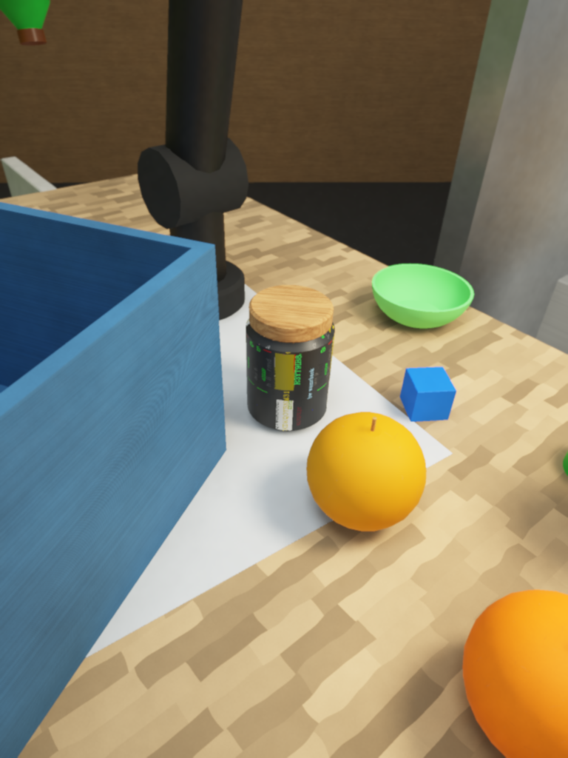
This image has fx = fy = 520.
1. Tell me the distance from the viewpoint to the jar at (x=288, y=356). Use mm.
375 millimeters
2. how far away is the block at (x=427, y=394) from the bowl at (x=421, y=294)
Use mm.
211 millimeters
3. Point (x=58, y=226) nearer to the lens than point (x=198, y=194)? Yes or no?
yes
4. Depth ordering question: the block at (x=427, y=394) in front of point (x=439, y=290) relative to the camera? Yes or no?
yes
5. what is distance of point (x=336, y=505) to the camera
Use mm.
321 millimeters
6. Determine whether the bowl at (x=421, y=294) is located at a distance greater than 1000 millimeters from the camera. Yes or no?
no
